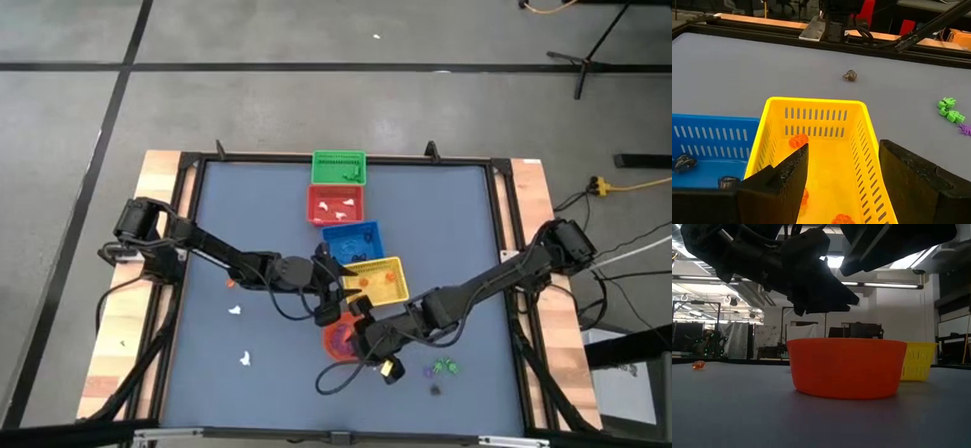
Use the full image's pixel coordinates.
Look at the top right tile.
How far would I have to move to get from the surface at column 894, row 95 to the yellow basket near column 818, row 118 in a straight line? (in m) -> Roughly 0.171 m.
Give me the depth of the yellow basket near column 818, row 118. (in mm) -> About 242 mm.
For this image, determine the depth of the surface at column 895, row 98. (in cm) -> 34.2 cm.
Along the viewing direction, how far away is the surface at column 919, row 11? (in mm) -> Depth: 699 mm.
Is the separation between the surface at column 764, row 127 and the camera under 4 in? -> no
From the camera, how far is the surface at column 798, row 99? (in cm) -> Maybe 22.9 cm.
